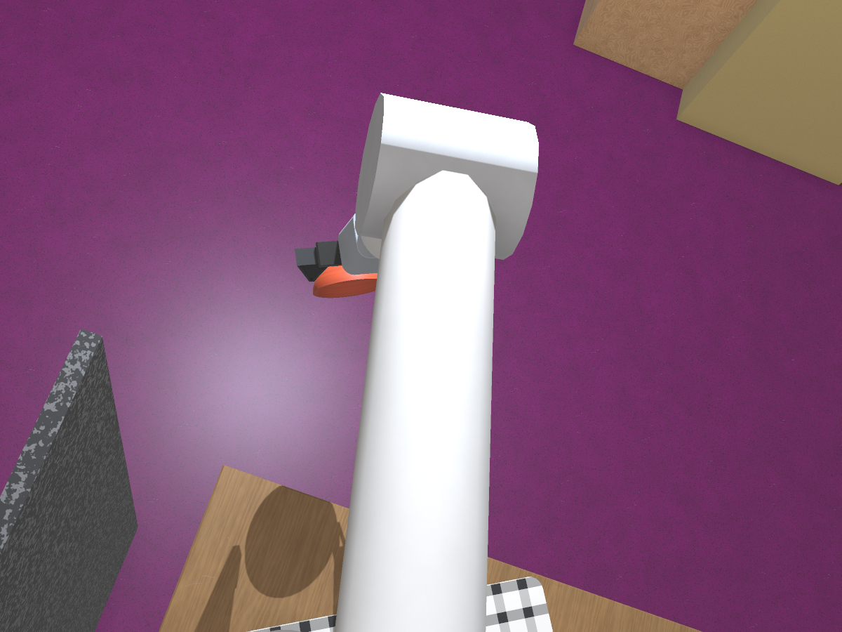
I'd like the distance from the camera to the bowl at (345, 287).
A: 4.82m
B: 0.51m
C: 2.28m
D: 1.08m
D
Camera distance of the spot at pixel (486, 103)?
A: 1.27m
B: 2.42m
B
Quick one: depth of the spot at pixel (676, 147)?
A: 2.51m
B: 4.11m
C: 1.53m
A
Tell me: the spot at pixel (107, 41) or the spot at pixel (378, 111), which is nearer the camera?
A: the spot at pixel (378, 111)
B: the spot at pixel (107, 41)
A
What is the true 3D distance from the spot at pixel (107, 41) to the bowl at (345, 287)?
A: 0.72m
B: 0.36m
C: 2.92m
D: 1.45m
D
